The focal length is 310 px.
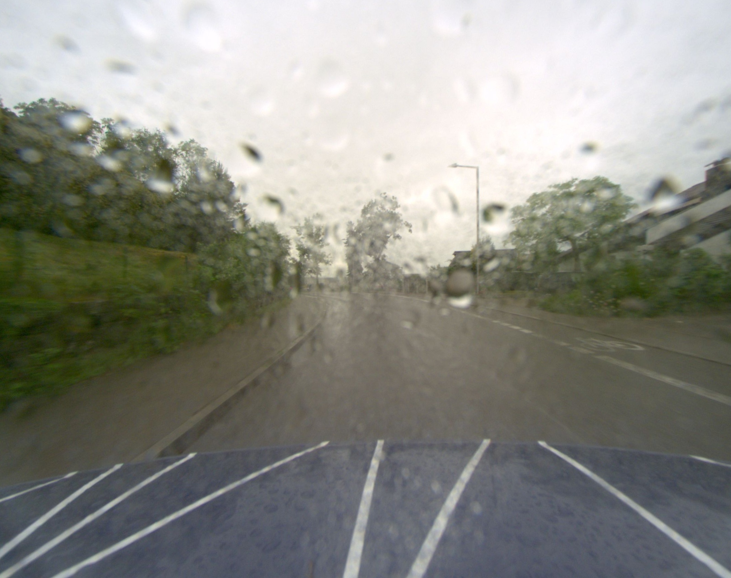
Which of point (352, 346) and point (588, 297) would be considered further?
point (588, 297)

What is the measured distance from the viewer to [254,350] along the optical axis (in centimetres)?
761

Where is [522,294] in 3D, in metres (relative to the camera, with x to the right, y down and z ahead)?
(9.63, 0.31, 18.67)

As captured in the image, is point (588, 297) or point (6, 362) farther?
point (588, 297)

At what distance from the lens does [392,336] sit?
8.99 metres

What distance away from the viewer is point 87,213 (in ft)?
48.2

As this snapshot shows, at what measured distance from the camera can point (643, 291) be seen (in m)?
8.83

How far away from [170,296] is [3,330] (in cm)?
342

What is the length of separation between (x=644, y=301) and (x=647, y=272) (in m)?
1.00

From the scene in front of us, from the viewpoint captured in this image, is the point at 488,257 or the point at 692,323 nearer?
the point at 692,323

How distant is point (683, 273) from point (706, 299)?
94cm

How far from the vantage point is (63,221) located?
13708 millimetres

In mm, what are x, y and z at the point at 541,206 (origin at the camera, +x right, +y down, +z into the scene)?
(10767, -5034, 18476)

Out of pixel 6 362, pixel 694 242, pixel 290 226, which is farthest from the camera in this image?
pixel 290 226

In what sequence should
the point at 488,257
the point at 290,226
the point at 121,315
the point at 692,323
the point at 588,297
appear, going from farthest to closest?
the point at 290,226
the point at 488,257
the point at 588,297
the point at 692,323
the point at 121,315

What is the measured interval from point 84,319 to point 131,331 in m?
0.91

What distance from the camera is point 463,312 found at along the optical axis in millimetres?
13976

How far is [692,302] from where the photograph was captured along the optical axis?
8.94m

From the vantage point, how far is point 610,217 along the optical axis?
16276 millimetres

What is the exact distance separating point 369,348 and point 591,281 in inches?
313

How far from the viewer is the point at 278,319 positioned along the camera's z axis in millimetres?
13236

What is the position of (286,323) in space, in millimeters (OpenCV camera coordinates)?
(-2969, 1289, 12182)

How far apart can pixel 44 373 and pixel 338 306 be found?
16228mm
